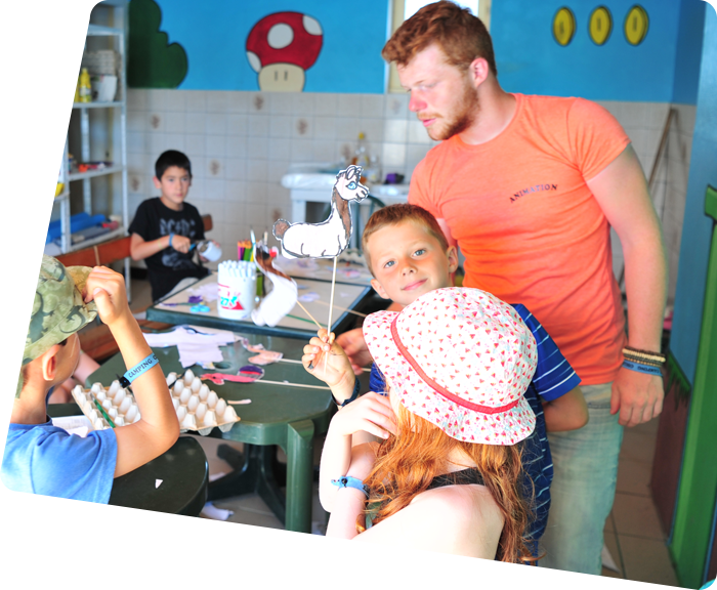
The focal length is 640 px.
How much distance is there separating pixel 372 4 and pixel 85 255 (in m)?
3.08

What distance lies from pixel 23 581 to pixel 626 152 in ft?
4.61

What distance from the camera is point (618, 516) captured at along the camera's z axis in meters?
2.44

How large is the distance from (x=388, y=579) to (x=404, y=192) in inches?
142

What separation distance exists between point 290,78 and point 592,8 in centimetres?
221

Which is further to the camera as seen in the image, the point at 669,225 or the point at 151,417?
the point at 669,225

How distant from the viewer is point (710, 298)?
6.40 feet

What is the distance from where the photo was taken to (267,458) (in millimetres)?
2438

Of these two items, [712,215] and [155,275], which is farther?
[155,275]

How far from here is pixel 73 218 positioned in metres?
4.52

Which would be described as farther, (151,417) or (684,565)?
(684,565)

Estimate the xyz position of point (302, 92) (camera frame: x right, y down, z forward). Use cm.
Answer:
(-43, -156, 496)

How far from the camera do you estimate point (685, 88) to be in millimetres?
3975

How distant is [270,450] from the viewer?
2.44 m

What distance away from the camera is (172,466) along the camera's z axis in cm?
138

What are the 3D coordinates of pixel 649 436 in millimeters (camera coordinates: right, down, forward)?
(1406, 685, 3107)

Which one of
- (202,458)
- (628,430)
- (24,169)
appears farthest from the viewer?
(24,169)

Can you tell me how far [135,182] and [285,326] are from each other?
3904mm

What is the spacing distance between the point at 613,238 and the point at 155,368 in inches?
165

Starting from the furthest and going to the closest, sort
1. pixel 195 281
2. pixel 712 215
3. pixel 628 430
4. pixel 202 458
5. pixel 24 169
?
pixel 24 169
pixel 628 430
pixel 195 281
pixel 712 215
pixel 202 458

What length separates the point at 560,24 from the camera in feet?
14.6

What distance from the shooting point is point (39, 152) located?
435cm

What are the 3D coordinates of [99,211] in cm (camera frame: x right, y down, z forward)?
(-212, -69, 529)
